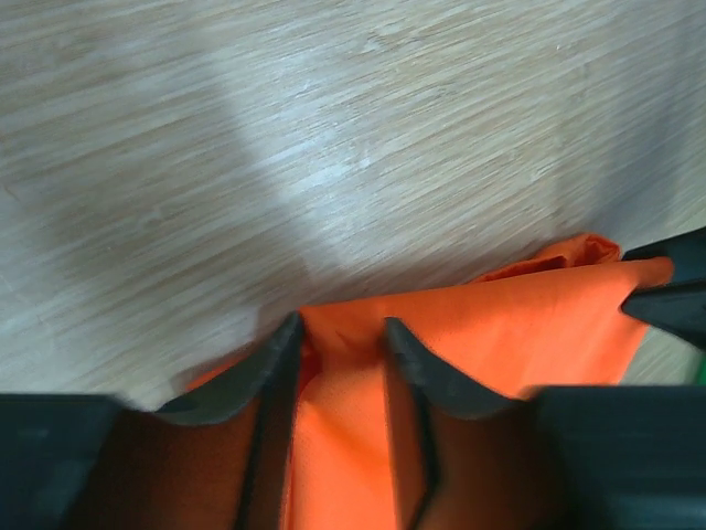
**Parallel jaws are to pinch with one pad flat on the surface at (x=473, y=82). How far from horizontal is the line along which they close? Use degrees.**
90

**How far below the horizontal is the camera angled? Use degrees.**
51

